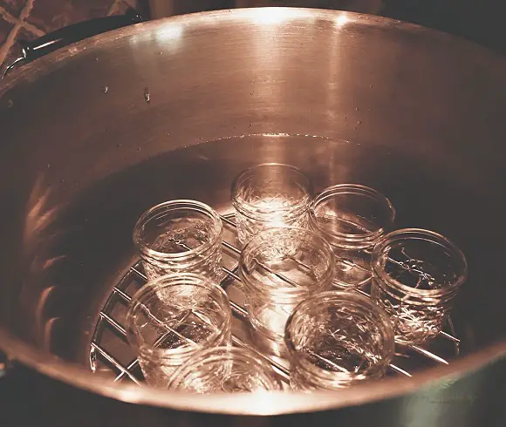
Query: Would you say the pot handle at pixel (71, 36) sits under 40 centimeters away from the camera? Reply YES or NO.
Result: NO
Query: depth of the clear glass jar at pixel (283, 276)
Result: 56.3 centimeters
Query: I need to know which of the spot at pixel (313, 98) and the spot at pixel (23, 103) is farther from the camera.
Result: The spot at pixel (313, 98)
Query: i need the depth for the spot at pixel (400, 166)
Result: 59.9 centimeters
